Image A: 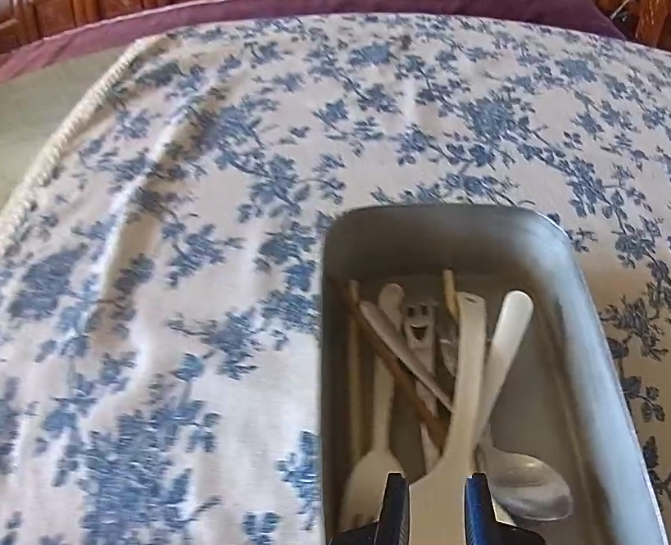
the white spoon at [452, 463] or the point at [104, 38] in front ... the white spoon at [452, 463]
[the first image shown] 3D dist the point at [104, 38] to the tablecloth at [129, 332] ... 1069mm
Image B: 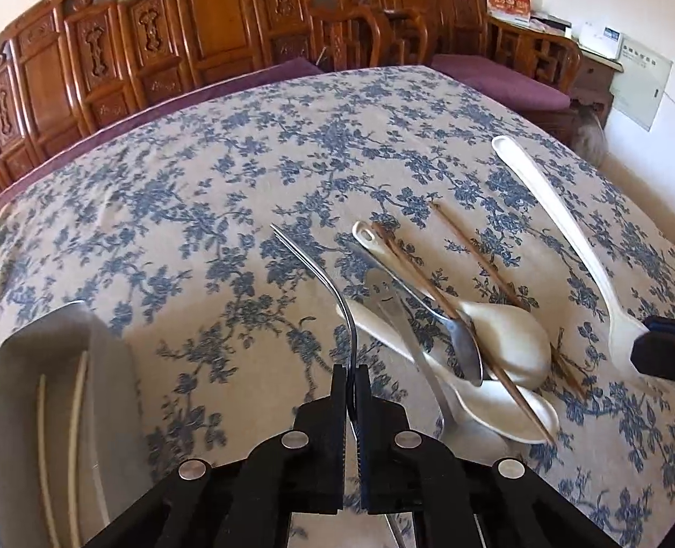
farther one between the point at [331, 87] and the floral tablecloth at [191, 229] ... the point at [331, 87]
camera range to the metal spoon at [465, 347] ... 179mm
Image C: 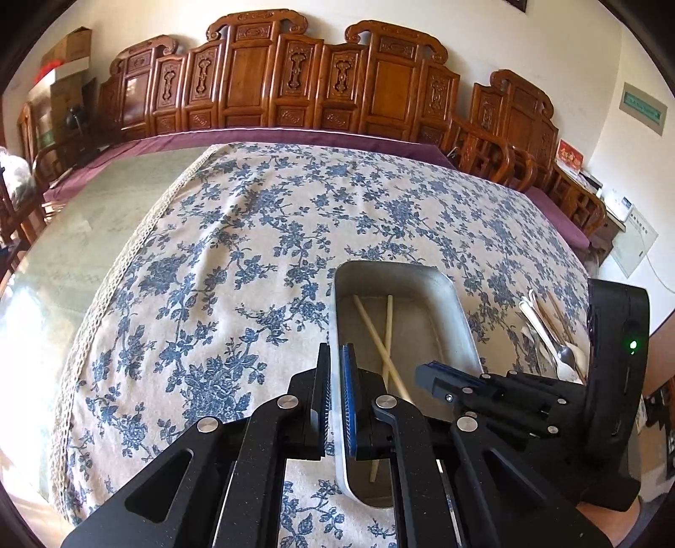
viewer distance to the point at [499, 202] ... 560mm
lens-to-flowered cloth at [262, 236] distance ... 335mm
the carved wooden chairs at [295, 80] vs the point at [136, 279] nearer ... the point at [136, 279]
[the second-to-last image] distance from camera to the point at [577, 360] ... 180mm
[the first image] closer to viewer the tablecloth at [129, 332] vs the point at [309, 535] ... the point at [309, 535]
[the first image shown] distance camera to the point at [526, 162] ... 370mm
